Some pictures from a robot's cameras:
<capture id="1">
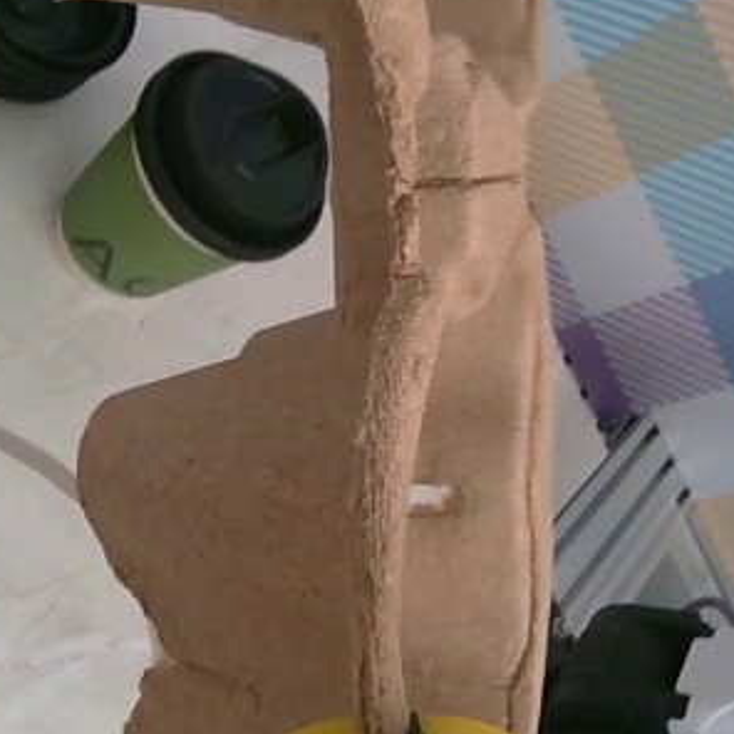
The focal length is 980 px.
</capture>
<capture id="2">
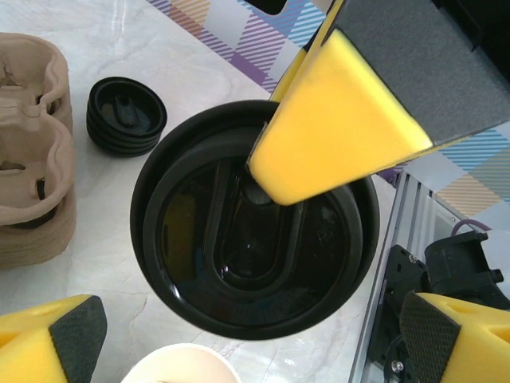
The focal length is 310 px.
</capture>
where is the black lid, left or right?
Left.
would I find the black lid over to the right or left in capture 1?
Left.
